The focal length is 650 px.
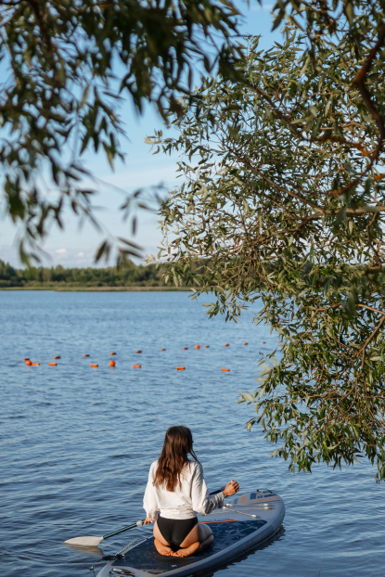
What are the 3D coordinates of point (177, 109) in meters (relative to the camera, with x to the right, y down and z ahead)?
(-0.09, -1.02, 3.79)

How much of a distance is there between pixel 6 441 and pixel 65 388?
813 centimetres

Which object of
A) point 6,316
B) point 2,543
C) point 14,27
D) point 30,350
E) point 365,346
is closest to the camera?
point 14,27

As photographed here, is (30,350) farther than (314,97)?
Yes

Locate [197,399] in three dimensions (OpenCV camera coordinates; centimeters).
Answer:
(15, 367, 2155)

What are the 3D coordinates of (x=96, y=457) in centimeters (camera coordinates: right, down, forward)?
(-211, 374, 1431)

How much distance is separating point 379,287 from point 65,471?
932 centimetres

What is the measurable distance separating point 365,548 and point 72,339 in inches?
1417

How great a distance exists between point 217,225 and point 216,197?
0.32m

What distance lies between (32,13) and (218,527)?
23.9ft

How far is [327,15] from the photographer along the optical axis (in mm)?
5282

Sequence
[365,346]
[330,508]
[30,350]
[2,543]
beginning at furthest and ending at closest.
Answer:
1. [30,350]
2. [330,508]
3. [2,543]
4. [365,346]

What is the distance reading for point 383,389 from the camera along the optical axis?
6.29 metres

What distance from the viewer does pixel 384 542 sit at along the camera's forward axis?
9478 millimetres

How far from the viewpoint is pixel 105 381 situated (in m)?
25.7

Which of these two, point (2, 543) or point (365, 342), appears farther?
point (2, 543)

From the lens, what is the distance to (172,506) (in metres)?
7.52

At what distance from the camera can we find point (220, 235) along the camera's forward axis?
6833mm

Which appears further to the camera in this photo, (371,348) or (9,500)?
(9,500)

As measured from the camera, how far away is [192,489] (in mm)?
7313

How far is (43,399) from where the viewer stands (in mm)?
21465

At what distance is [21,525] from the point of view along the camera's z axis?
997cm

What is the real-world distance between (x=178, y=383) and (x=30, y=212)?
21.8m
